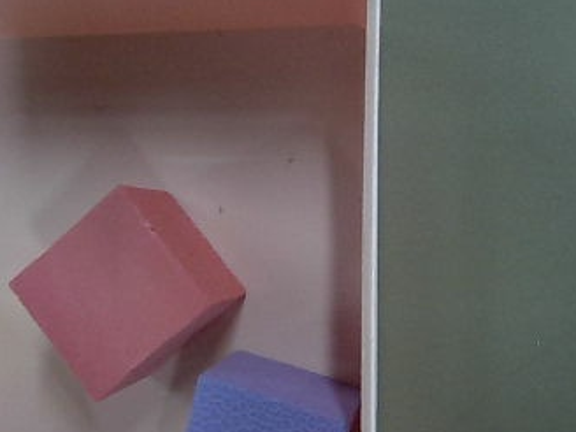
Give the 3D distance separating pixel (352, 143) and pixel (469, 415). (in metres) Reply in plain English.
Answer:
Measured point to point, pixel (352, 143) and pixel (469, 415) are 0.130 metres apart.
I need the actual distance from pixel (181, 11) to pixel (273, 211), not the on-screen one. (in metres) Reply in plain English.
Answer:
Straight-line distance, pixel (181, 11) to pixel (273, 211): 0.098 metres.
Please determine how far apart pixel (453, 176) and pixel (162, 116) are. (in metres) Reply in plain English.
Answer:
Pixel (453, 176) and pixel (162, 116) are 0.138 metres apart.
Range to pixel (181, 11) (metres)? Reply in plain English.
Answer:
Pixel (181, 11) lies at roughly 0.354 metres from the camera.
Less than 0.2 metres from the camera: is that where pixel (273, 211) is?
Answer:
nope
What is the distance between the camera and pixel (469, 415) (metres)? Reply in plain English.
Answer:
The camera is separated from pixel (469, 415) by 0.356 metres.
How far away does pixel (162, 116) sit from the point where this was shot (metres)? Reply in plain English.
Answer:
Pixel (162, 116) is at a depth of 0.382 metres.
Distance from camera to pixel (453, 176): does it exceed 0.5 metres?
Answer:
nope
